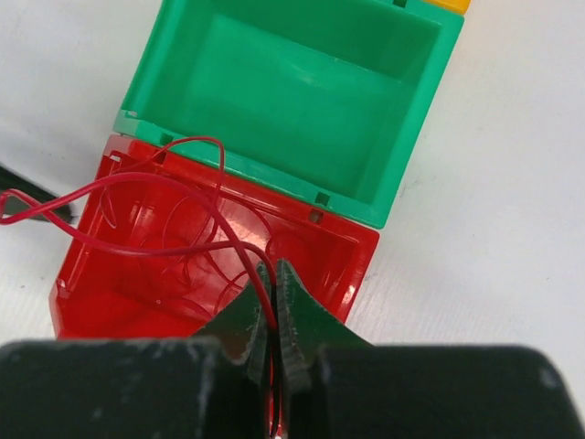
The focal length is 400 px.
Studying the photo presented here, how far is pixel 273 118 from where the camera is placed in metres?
0.283

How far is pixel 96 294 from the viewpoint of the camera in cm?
26.0

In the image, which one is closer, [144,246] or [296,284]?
[296,284]

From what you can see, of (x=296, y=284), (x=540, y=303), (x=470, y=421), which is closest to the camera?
(x=470, y=421)

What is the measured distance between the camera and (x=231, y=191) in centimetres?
20.6

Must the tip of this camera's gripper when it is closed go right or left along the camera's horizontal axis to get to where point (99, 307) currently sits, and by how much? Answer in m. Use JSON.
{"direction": "left", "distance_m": 0.119}

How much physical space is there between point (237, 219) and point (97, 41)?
17.0 centimetres

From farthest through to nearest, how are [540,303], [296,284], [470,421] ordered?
[540,303], [296,284], [470,421]

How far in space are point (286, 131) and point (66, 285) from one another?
6.99 inches

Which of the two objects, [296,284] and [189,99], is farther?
[189,99]

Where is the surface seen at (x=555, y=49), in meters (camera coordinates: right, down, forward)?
(0.184, -0.119, 0.282)

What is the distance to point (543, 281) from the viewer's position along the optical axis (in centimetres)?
27.9

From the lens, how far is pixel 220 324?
0.087 m

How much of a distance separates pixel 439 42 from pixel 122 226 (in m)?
0.224

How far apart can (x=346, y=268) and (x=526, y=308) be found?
6.27 inches

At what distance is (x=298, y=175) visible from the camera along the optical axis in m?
0.282

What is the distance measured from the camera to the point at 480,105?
0.925 feet

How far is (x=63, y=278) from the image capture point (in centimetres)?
24.2

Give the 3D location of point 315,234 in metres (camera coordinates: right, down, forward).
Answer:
(0.016, 0.011, 0.276)

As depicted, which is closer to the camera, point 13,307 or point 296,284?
point 296,284

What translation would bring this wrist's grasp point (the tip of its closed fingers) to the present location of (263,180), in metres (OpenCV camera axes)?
(-0.008, -0.039, 0.057)

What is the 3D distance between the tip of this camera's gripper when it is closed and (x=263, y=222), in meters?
0.127

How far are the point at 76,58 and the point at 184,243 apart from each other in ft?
0.528

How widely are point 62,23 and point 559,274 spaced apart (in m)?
0.403

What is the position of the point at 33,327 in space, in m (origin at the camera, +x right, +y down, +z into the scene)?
(-0.193, 0.081, 0.284)

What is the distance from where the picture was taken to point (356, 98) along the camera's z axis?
282 mm

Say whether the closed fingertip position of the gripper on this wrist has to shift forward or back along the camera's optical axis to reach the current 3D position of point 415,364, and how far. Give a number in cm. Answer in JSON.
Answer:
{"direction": "back", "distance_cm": 11.7}
